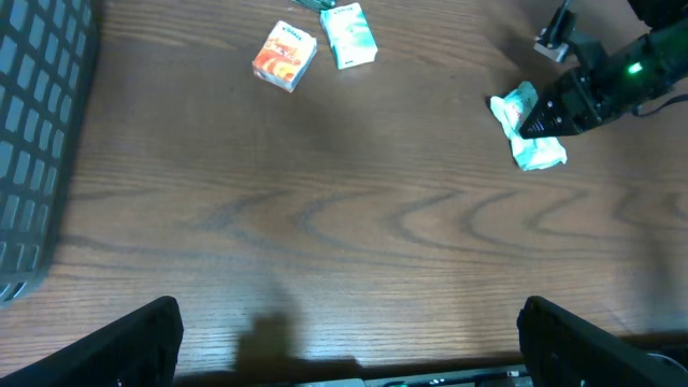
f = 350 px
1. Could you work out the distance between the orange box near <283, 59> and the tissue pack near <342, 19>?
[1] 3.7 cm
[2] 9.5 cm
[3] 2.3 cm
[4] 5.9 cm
2
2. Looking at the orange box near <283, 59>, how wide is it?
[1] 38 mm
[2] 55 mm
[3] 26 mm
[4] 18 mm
2
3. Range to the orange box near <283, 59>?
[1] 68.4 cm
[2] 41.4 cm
2
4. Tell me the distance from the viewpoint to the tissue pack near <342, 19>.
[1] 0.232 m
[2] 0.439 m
2
